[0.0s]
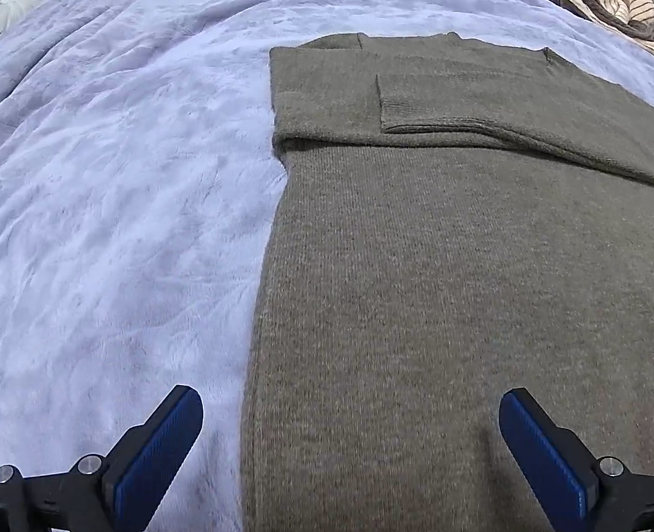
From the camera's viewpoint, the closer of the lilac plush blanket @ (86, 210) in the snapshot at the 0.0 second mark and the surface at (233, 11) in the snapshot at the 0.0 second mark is the lilac plush blanket @ (86, 210) in the snapshot at the 0.0 second mark.
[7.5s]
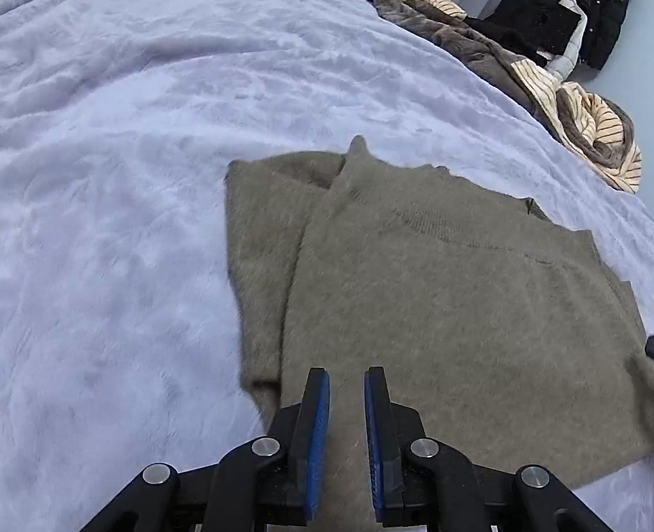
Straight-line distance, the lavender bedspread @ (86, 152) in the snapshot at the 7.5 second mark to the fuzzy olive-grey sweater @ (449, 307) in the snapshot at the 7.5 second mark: 0.282 m.
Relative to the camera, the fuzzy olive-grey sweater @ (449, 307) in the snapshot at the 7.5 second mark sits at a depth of 0.223 m.
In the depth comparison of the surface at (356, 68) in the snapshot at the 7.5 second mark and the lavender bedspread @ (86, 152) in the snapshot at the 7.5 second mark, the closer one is the lavender bedspread @ (86, 152) in the snapshot at the 7.5 second mark.
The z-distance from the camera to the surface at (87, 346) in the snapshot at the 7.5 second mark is 0.149 m.
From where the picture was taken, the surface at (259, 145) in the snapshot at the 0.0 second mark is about 0.238 m away.
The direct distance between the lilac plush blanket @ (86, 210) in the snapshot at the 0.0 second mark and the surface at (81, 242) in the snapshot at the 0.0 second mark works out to 0.033 m.
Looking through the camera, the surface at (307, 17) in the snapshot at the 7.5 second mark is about 0.471 m away.
